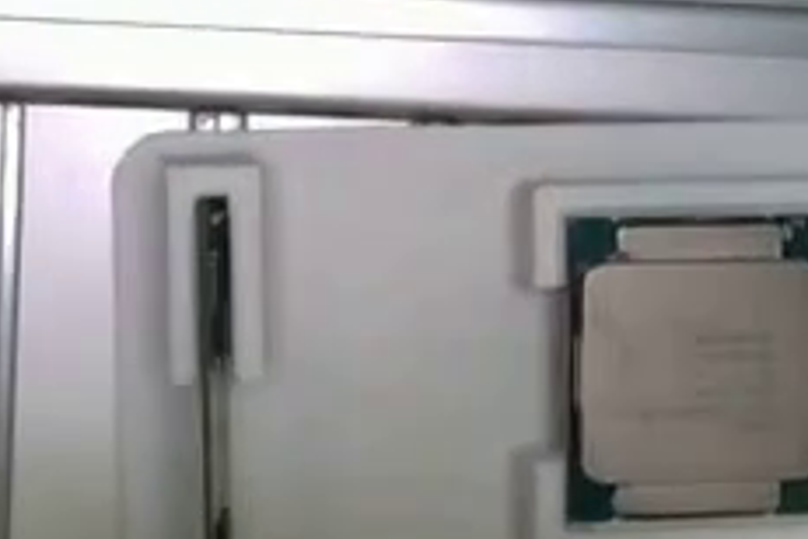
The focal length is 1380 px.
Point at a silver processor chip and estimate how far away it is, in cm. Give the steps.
Location: (704, 351)
Edges: (701, 260), (701, 512)
Apparent size = 512 - 260 = 252 px
Actual size: about 4.3 cm
Depth = focal length * actual size / apparent size = 1380 * 4.3 / 252 = 23.5 cm
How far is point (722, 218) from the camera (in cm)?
23.4
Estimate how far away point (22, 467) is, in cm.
24.7
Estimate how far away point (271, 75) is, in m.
0.246
